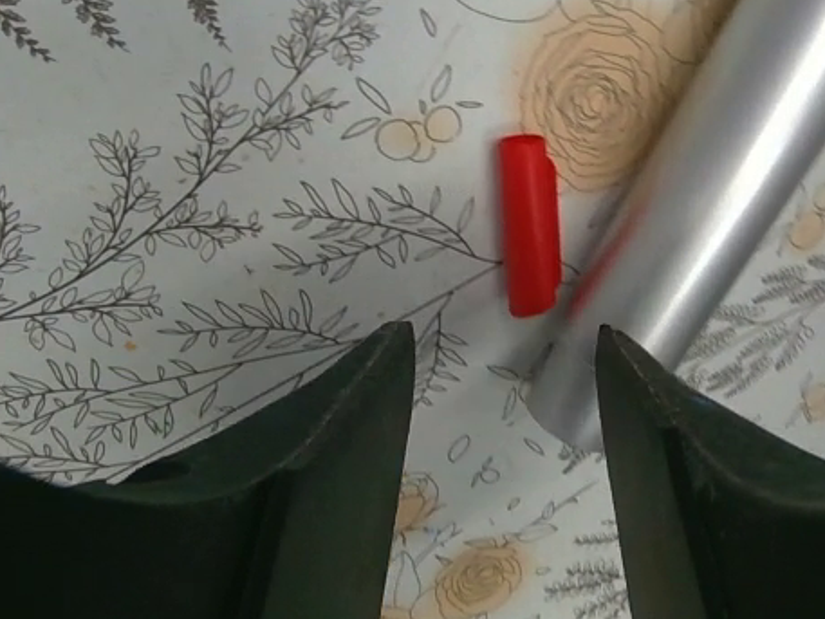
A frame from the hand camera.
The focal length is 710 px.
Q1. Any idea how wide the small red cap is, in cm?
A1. 1.4 cm

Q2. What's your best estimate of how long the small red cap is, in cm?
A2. 4.4 cm

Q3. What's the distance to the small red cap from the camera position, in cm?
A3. 16.2 cm

